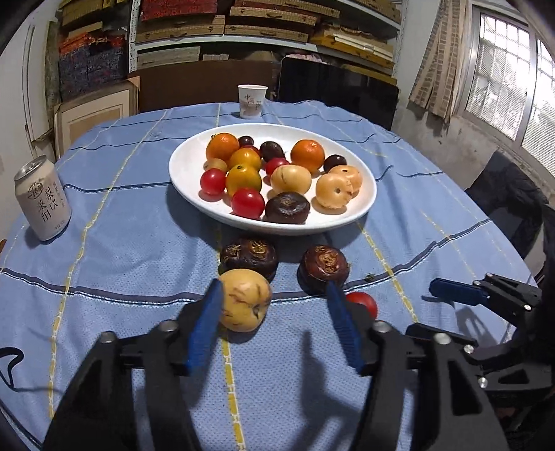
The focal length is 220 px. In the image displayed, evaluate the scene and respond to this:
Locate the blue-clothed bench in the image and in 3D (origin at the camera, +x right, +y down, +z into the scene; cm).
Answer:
(111, 252), at (-15.8, 2.5, 16.4)

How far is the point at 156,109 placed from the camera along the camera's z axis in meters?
1.03

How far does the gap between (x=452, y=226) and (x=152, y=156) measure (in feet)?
1.65

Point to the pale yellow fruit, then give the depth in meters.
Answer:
(244, 300), 0.123 meters

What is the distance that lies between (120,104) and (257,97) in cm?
104.0

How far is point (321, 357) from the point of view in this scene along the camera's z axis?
129mm

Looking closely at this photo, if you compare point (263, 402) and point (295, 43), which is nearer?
point (263, 402)

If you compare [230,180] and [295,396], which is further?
[230,180]

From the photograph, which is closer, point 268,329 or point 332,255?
point 268,329

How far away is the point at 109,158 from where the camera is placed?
0.29 metres

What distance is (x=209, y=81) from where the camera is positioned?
1.05m

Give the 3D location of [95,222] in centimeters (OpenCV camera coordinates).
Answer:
(-20.8, -0.5, 18.5)

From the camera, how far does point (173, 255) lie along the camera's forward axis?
175mm

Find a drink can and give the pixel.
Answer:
(42, 198)

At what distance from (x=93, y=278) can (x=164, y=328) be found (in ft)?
0.45

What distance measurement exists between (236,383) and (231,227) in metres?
0.14

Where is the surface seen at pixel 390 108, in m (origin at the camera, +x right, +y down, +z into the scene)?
(0.909, -0.944, 1.411)

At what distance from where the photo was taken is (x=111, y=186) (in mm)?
236

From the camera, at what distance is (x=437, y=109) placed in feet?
3.35

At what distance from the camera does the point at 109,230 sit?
182 mm
